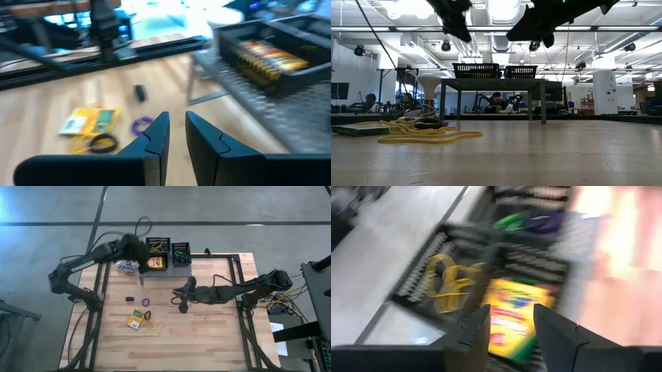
If I'm looking through this camera, how far away is point column 540, row 310?
=> approx. 95 millimeters
Point column 532, row 218 is how far from the camera?
=> approx. 287 millimeters
Work out which of point column 574, row 314 and the yellow-and-green box at pixel column 513, row 312 is closer to the camera.
=> the yellow-and-green box at pixel column 513, row 312
Which one is farther, camera-wise: point column 524, row 286 or point column 595, row 228?
=> point column 595, row 228
Estimate depth: point column 635, row 244.
=> approx. 395 millimeters
Where along the depth axis is point column 370, row 271, counting from the camera?
=> approx. 1656 millimeters
If I drew a straight line from the yellow-and-green box at pixel column 513, row 312 to point column 532, row 218, how long would it be?
=> approx. 170 millimeters
